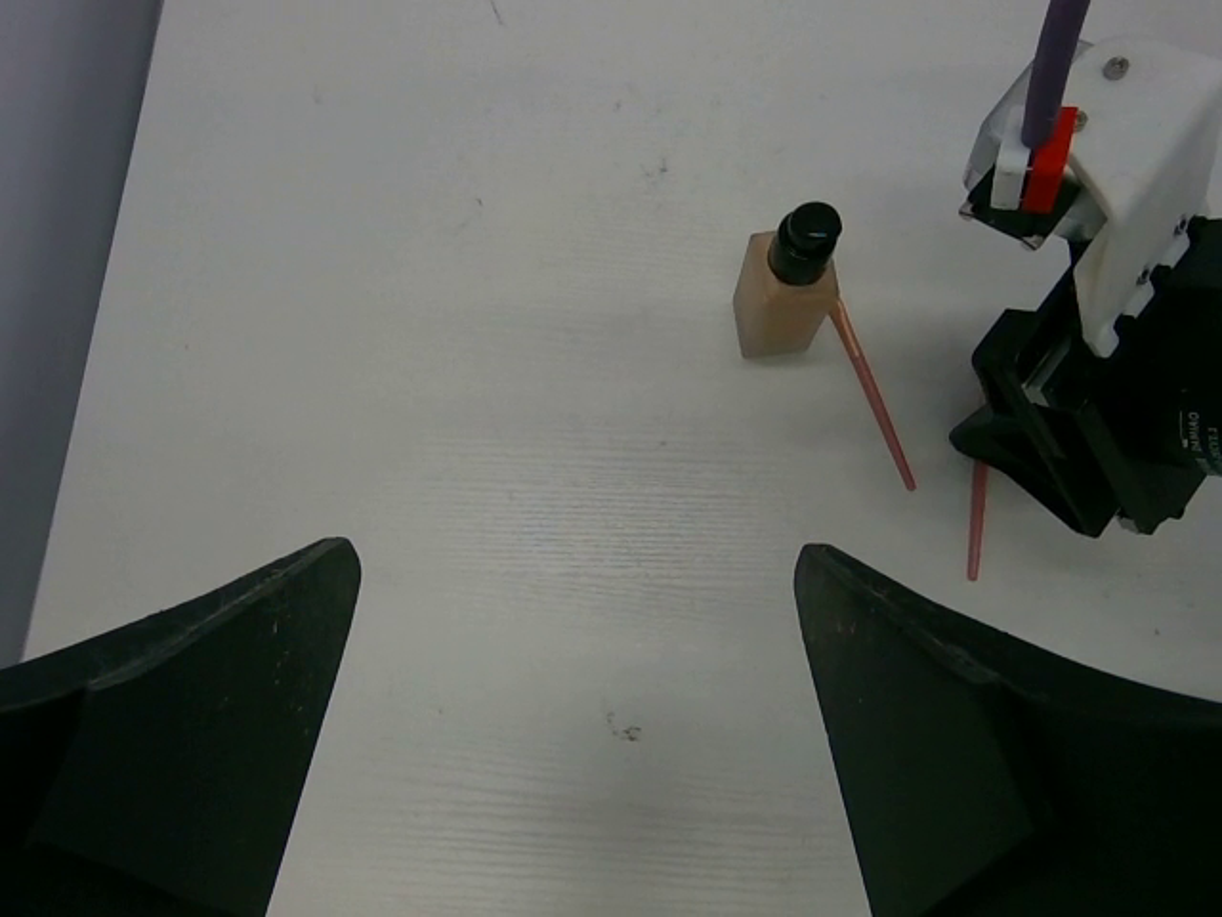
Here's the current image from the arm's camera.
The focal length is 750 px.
### Length of the dark cap?
A. 1.9 inches
B. 0.6 inches
C. 0.8 inches
D. 1.3 inches
D

### Compute the norm of the vector from the red stick at pixel [846, 329] to the tan bottle at pixel [787, 295].
A. 1.4 inches
B. 3.0 inches
C. 4.4 inches
D. 2.0 inches
B

### Of the red stick at pixel [846, 329] and the tan bottle, which sits deeper in the scene?
A. the red stick
B. the tan bottle
A

### Please work out how wide the dark cap is.
A. 0.8 inches
B. 3.6 inches
C. 0.4 inches
D. 1.7 inches
A

### Guess how far the dark cap is from the lens.
A. 2.3 inches
B. 10.6 inches
C. 3.8 inches
D. 6.3 inches
B

